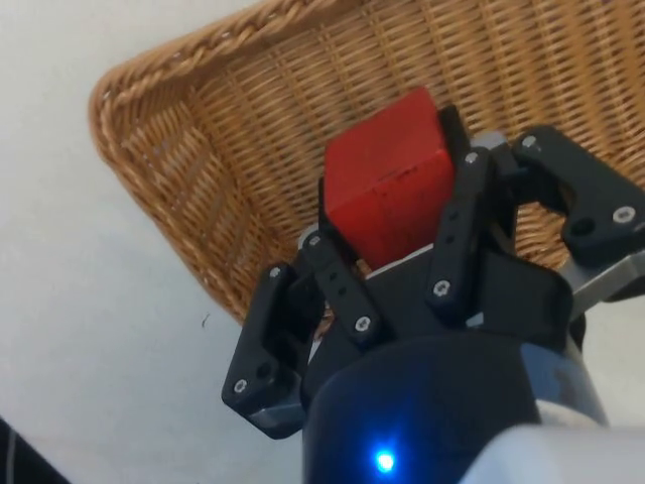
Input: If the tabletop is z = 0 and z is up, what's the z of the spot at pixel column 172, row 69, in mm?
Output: Its height is 62 mm.
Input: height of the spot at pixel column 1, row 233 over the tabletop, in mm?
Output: Its height is 0 mm.
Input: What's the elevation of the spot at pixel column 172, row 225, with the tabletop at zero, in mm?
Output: It's 63 mm up.
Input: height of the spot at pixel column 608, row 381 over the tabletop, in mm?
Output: It's 0 mm up.
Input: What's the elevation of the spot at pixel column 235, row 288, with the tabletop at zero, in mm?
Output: Its height is 54 mm.
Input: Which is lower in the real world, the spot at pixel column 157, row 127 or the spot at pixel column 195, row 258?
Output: The spot at pixel column 157, row 127 is lower.
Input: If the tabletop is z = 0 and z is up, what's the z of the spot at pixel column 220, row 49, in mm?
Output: Its height is 63 mm.
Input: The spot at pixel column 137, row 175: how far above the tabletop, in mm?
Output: Its height is 64 mm.
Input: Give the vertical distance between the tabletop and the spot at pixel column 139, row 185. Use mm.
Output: It's 65 mm up.
